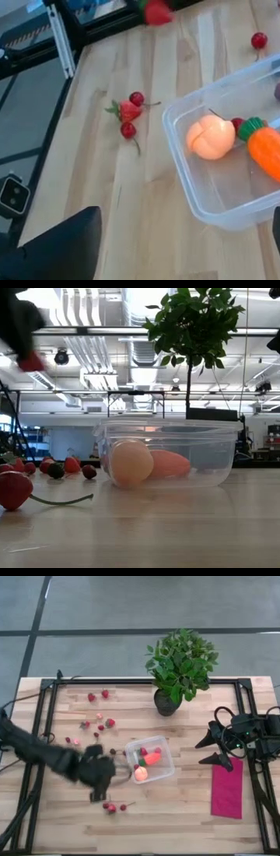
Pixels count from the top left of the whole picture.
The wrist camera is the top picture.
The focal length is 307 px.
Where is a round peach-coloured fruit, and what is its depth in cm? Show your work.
Pixel: (211, 138)
Edge pixels: (189, 128), (232, 146)
Size in pixels = sqrt((232 - 189)**2 + (146 - 128)**2) = 47 px
Physical size ~ 5.3 cm
Depth = focal length * physical size / size in pixels = 307 * 5.3 / 47 = 34.6 cm
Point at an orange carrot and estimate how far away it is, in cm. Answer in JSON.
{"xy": [275, 155], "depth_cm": 30.1}
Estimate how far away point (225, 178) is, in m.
0.350
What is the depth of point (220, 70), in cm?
46.7
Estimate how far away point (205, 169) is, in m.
0.368
